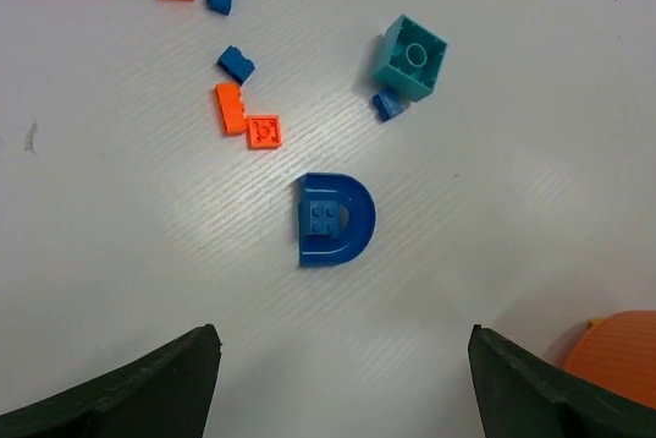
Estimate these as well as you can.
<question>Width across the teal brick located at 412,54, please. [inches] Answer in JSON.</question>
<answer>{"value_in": 1.4}</answer>
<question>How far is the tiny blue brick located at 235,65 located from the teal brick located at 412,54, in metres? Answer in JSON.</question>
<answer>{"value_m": 0.098}</answer>
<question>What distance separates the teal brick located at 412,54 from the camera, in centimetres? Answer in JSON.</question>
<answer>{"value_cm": 26.8}</answer>
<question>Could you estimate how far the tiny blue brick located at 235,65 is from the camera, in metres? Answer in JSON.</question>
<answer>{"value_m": 0.237}</answer>
